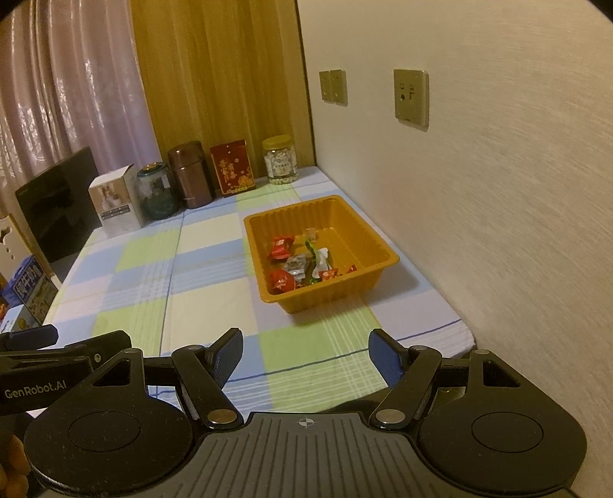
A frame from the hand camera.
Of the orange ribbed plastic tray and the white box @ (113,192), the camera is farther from the white box.
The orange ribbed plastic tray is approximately 213 mm in width.
